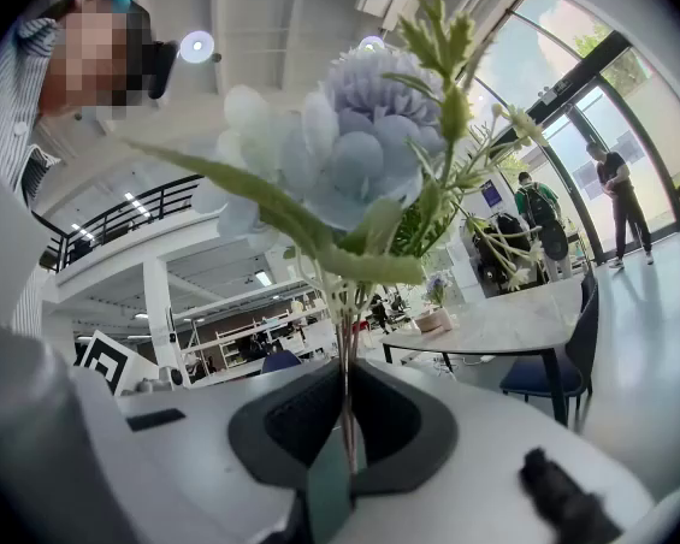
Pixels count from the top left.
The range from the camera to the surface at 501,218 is two hundred forty-five centimetres.
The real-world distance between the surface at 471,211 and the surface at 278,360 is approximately four hundred twenty-four centimetres.
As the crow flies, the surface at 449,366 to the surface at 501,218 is two hundred seventy-five centimetres.
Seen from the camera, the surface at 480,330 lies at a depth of sixty-seven centimetres.
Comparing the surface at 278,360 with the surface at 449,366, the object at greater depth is the surface at 278,360.
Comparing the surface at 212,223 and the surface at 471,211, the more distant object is the surface at 471,211.
